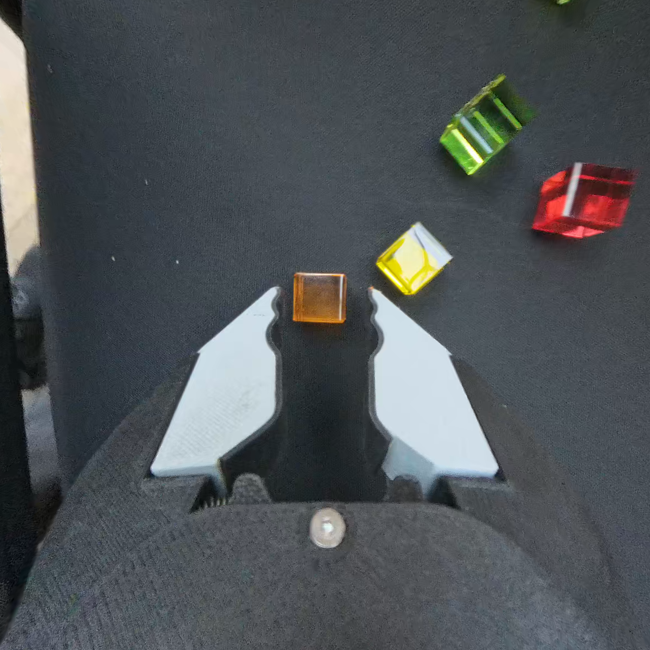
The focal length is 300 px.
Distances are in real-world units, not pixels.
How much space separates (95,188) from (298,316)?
0.148 metres

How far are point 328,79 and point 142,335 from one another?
7.04 inches

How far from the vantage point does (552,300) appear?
0.524 ft

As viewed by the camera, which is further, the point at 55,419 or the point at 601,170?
the point at 55,419

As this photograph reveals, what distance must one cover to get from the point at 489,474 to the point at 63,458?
0.258 m

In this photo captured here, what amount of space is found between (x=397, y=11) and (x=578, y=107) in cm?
10.2

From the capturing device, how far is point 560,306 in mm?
160

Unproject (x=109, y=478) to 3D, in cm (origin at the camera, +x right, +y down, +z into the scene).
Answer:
(-4.3, 3.1, 6.1)

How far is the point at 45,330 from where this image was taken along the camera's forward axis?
201 millimetres

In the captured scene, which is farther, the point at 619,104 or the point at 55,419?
the point at 55,419

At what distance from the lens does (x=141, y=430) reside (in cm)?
7.0

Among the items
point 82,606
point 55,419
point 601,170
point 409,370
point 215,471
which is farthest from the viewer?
point 55,419

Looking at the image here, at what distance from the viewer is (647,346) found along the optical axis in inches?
6.27

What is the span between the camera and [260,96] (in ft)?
0.525

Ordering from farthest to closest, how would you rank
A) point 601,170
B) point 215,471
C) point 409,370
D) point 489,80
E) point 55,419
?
point 55,419 > point 489,80 > point 601,170 > point 409,370 > point 215,471

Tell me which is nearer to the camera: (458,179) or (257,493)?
(257,493)

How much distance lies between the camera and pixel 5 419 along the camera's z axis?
174mm

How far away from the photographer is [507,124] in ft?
0.445

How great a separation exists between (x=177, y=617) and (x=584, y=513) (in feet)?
0.230

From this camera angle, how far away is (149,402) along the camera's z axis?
0.252ft

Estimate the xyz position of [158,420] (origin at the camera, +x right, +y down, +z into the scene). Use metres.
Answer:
(-0.040, 0.023, 0.073)

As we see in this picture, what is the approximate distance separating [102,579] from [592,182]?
19.7 centimetres

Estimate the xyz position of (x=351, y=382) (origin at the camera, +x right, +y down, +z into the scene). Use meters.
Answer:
(0.015, 0.033, 0.172)
